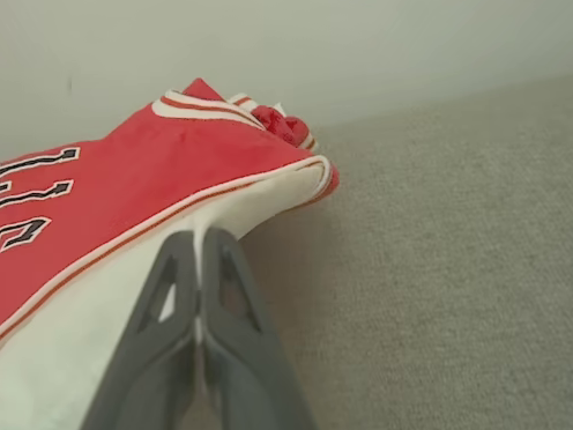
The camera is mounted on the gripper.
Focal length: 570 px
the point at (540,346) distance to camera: 218 millimetres
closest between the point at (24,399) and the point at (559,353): The point at (24,399)
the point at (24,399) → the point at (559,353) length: 183 millimetres
